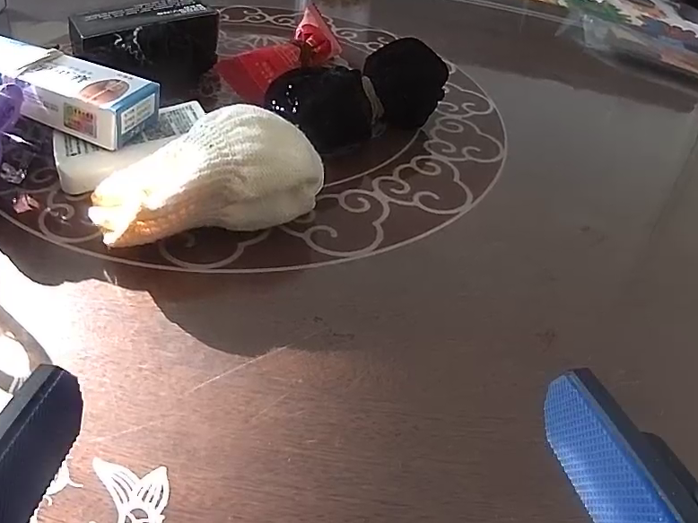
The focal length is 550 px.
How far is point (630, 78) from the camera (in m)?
0.44
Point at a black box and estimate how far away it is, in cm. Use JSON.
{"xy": [163, 42], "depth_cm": 32.9}
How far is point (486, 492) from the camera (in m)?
0.16
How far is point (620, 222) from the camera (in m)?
0.28
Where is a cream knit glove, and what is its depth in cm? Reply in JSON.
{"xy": [243, 168], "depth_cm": 22.4}
